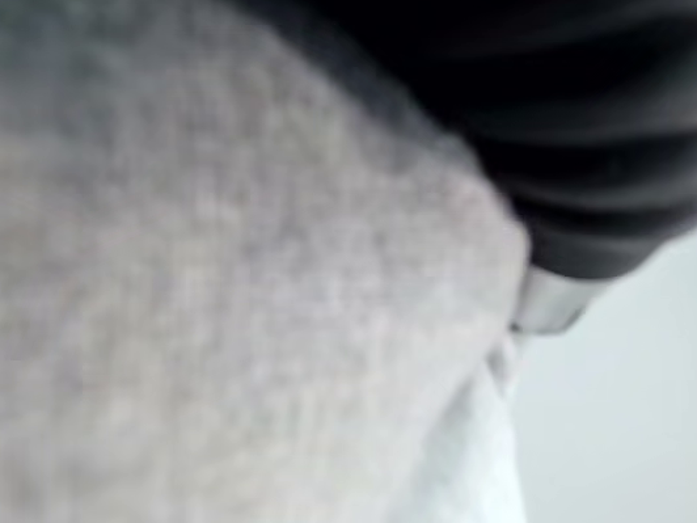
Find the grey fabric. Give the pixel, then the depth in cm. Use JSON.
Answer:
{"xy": [176, 333], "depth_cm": 8.5}

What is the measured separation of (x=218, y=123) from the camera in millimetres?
50

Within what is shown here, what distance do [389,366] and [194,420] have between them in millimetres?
41

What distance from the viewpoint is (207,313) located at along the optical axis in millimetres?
87

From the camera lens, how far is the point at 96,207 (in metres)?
0.061

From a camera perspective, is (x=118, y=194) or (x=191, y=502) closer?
(x=118, y=194)

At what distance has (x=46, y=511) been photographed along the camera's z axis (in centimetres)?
5.5

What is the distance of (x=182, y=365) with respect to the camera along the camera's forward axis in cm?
6.7

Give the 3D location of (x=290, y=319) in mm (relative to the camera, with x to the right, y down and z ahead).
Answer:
(-8, 8, 53)

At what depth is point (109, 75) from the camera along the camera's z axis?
61 mm

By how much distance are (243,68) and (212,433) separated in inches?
2.68

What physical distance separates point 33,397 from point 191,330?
0.111 feet

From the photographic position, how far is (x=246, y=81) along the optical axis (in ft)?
0.165

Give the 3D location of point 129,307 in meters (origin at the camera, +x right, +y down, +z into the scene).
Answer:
(-0.045, 0.009, 0.081)

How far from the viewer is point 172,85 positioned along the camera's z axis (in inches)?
1.97

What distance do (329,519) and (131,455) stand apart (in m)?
0.035

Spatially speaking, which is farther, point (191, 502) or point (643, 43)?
point (191, 502)
